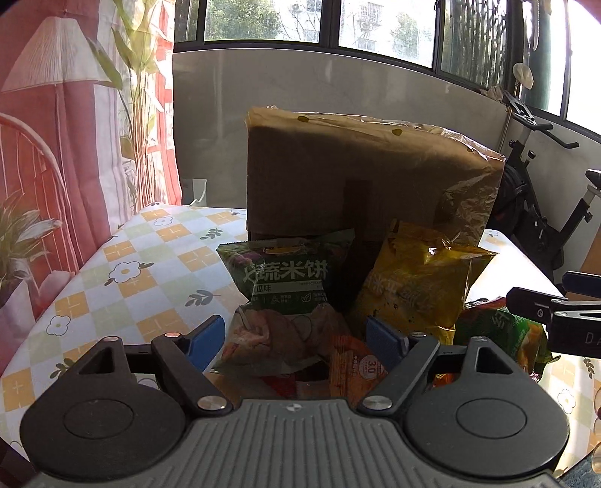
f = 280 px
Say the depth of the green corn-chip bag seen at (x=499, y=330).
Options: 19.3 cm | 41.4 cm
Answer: 19.3 cm
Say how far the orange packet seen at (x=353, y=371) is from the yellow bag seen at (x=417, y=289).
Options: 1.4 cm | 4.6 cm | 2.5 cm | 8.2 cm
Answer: 8.2 cm
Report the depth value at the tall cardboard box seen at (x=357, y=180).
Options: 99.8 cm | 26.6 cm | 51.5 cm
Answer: 26.6 cm
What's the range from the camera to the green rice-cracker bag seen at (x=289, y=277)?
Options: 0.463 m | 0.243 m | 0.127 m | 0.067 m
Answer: 0.243 m
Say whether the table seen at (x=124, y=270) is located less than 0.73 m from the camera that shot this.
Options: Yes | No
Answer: Yes
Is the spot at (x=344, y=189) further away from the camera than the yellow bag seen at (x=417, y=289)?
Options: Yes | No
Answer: Yes
